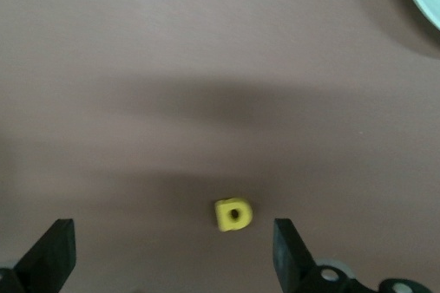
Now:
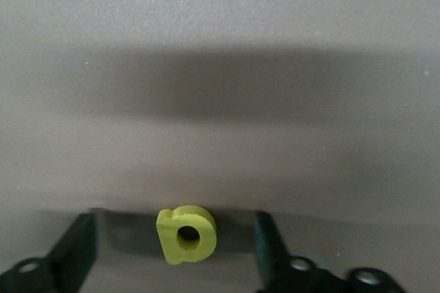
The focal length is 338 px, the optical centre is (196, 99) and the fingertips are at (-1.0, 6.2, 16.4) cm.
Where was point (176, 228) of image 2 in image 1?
[227, 210]
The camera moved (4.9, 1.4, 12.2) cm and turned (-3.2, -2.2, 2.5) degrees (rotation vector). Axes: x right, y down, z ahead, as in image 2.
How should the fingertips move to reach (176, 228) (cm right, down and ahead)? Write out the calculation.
In image 1: (227, 210)
Lens distortion: small
Corrected for the turn = (227, 210) rotated by (3.2, 2.2, -2.5) degrees = (244, 188)
Parallax in x = 244 - 176 = 68 px
Pixels from centre = 244 - 196 = 48 px
Depth = (focal length · move right - pixels from centre · move ahead) / parallax = (338 · 4.9 - 48 · 12.2) / 68 = (1656.2 - 585.6) / 68 = 1070.6 / 68 = 15.7 cm
Right of the camera = (x - centre x) · depth / focal length = (176 - 196) · 15.7 / 338 = -0.9 cm
Down from the camera = (y - centre y) · depth / focal length = (228 - 99) · 15.7 / 338 = 6.0 cm
From the fingertips = (right, down, depth) - fingertips = (-0.9, 6.0, 15.7) - (-1.0, 6.2, 16.4) = (0.1, -0.2, -0.7) cm
Would the fingertips close on that exact spot? yes
